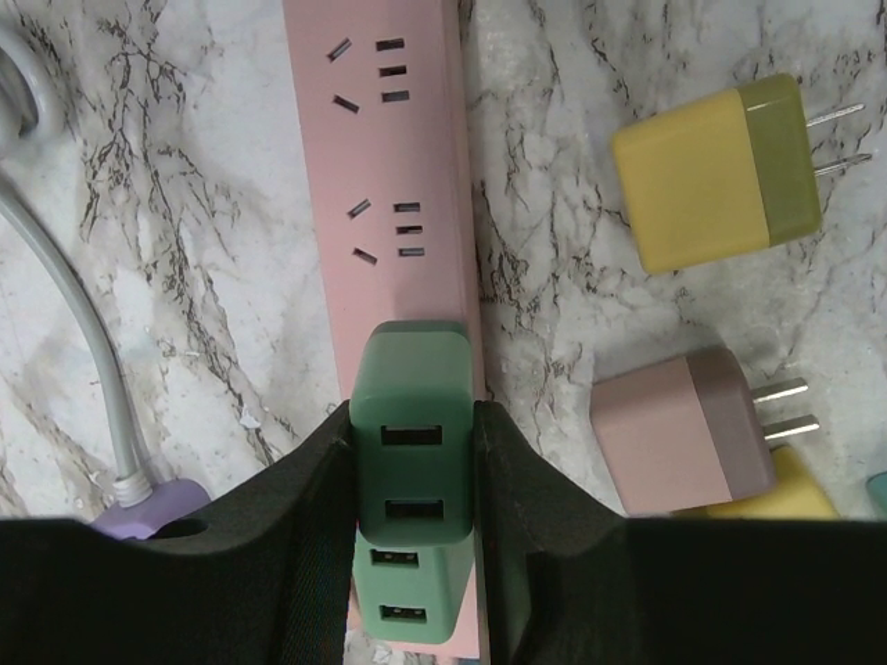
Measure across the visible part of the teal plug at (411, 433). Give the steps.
True span ≈ 5.3 cm
Edge pixels: (411, 322), (411, 546)
Apparent span = 546 - 322 = 224 px
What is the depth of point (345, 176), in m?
0.169
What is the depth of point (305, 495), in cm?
8.8
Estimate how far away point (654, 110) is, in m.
0.172
